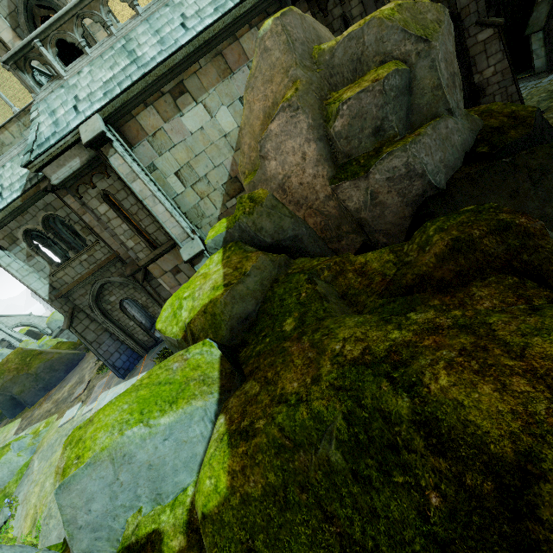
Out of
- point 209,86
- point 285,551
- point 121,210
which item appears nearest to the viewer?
point 285,551

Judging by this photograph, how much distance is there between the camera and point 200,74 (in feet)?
27.9

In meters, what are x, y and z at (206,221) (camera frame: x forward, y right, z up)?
(10.23, -2.61, 2.03)

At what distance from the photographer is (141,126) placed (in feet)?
28.6

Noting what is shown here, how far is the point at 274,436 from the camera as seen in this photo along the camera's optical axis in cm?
218

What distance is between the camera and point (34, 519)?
1037 centimetres

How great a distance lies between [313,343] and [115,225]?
943 cm

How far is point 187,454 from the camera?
293 cm

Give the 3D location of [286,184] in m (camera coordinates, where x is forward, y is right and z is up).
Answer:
(7.31, 0.26, 2.43)

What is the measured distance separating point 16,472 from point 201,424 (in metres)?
17.6

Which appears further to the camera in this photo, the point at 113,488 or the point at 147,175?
the point at 147,175

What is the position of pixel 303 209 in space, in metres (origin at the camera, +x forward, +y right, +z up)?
(7.49, 0.74, 1.81)

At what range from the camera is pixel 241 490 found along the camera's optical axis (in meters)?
2.07

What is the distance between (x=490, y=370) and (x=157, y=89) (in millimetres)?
10315

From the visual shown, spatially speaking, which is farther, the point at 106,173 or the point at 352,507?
the point at 106,173

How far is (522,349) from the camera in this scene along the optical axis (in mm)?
1736

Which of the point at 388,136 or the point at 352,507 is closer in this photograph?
the point at 352,507

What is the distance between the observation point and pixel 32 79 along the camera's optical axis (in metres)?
8.50

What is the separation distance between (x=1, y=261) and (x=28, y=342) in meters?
31.1

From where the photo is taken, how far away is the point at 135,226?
32.8ft

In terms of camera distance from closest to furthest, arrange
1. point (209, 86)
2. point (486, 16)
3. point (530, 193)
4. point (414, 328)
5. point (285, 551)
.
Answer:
point (285, 551) → point (414, 328) → point (530, 193) → point (209, 86) → point (486, 16)

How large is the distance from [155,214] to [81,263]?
5537 millimetres

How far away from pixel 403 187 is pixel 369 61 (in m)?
3.05
